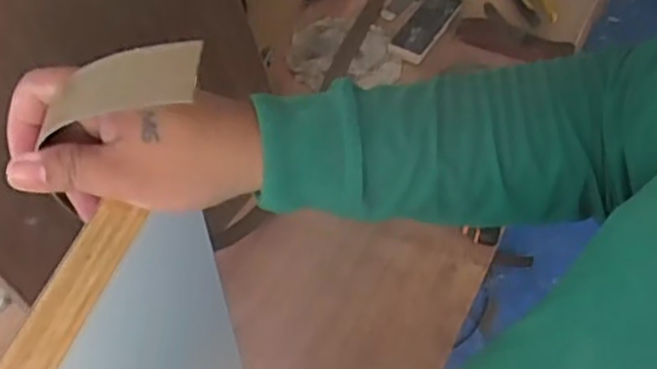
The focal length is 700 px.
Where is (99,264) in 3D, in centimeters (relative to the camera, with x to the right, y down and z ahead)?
(-11.0, 3.8, 35.5)

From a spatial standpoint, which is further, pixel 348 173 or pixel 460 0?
pixel 460 0

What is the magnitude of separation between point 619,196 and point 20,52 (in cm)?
51.9

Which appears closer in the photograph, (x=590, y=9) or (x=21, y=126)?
(x=21, y=126)

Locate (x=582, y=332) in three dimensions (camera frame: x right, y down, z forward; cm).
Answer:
(10.5, 6.1, 28.1)

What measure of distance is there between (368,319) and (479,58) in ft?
1.592

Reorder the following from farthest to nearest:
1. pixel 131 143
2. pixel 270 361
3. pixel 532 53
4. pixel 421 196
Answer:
pixel 532 53 > pixel 270 361 > pixel 421 196 > pixel 131 143

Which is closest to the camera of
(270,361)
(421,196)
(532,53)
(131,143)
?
(131,143)

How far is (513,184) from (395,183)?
0.071 metres

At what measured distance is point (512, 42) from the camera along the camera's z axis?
3.671ft

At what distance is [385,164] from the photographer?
39.1 cm

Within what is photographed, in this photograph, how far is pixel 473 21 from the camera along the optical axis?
3.693 feet

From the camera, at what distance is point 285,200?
0.400m

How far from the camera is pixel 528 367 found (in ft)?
1.021

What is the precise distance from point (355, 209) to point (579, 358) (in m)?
0.172

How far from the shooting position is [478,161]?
1.298ft

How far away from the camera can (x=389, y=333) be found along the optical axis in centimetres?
83.7

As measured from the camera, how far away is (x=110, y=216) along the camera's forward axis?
0.371 meters

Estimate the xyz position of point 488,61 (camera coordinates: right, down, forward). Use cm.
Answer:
(26.1, -20.1, 111.0)

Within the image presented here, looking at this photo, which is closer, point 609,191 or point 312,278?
point 609,191

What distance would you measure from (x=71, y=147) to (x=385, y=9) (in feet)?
2.877

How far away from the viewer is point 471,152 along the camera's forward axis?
1.293 feet

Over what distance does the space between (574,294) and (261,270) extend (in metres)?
0.613
